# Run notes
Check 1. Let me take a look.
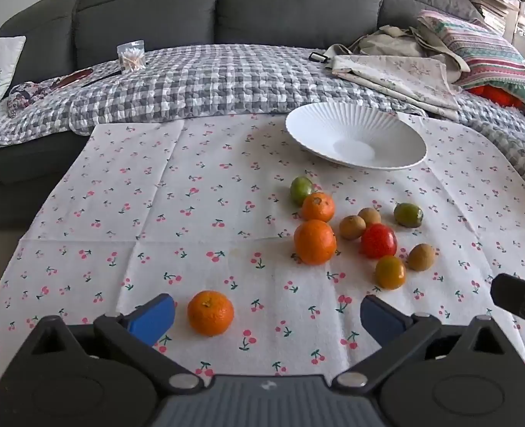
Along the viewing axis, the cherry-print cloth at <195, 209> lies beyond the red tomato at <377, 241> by 72 millimetres.
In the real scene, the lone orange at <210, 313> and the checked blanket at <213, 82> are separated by 444 millimetres, point to point.
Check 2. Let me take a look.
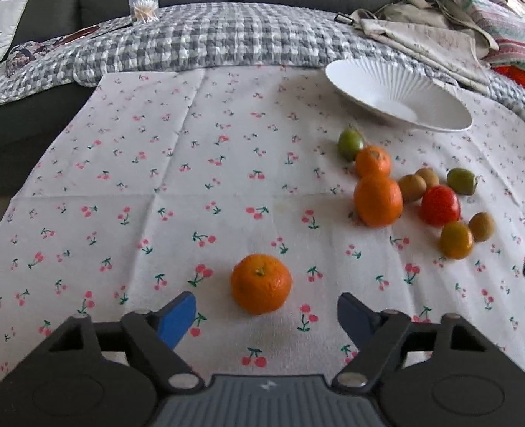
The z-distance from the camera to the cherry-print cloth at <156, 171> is 255 millimetres.
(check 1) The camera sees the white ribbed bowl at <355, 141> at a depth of 433 millimetres.
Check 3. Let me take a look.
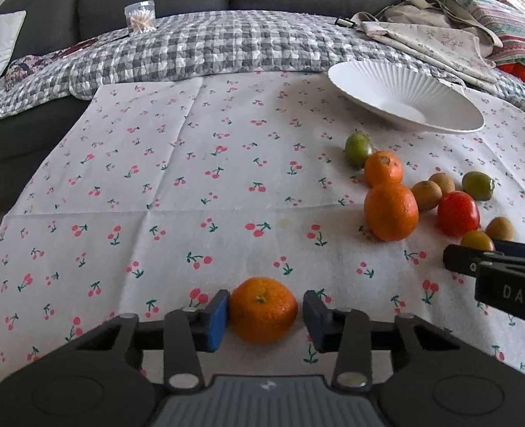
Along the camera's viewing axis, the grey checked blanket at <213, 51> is 404 millimetres out.
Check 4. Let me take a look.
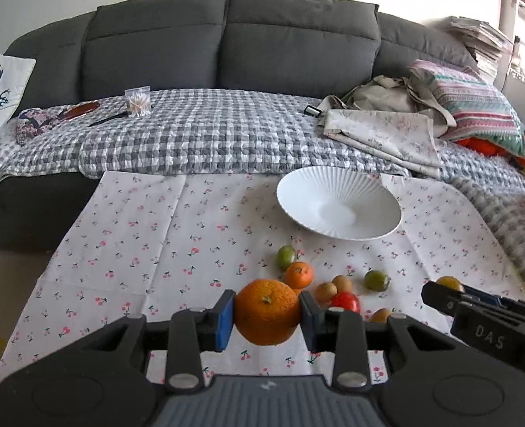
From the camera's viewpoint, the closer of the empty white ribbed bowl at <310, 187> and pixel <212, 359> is pixel <212, 359>.
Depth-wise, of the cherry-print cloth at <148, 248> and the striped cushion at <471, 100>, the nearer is the cherry-print cloth.
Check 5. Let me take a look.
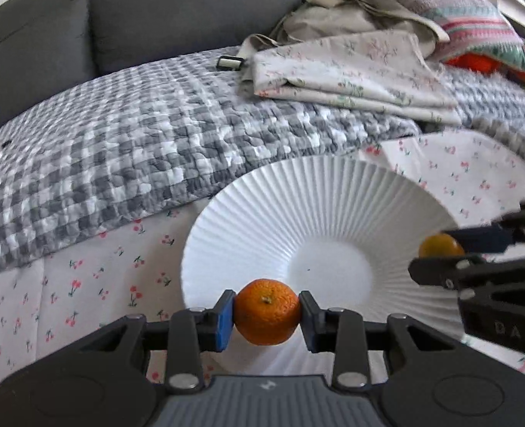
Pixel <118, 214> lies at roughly 262 millimetres from the camera.
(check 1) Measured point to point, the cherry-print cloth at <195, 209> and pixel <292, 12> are 842 millimetres apart.
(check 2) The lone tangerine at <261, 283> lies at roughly 155 millimetres from the camera.
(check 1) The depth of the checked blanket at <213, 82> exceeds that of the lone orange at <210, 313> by 300 millimetres.
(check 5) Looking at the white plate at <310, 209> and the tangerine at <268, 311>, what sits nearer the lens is the tangerine.
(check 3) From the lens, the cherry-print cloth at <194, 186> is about 235 millimetres away.
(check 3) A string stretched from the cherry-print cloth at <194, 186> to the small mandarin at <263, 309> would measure 136 millimetres.
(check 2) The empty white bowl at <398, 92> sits 375 millimetres from the camera.
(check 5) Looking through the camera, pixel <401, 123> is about 314 millimetres away.
